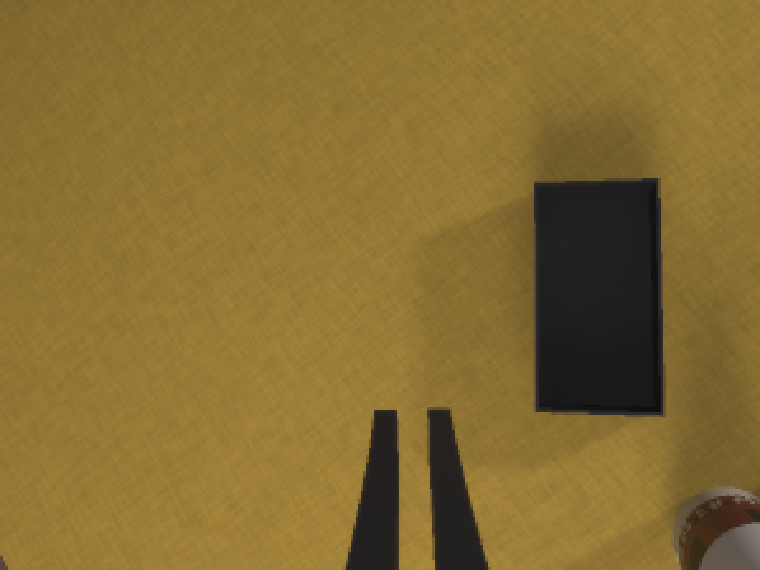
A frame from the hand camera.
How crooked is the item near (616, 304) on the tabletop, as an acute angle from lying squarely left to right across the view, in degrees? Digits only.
89
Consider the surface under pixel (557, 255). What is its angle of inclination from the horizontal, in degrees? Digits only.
0
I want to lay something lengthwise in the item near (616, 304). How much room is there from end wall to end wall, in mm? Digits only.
91
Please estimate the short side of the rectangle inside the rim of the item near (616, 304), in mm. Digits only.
47
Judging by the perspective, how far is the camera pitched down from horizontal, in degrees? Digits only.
75
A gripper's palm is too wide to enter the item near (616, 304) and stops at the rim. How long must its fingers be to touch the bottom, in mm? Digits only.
21
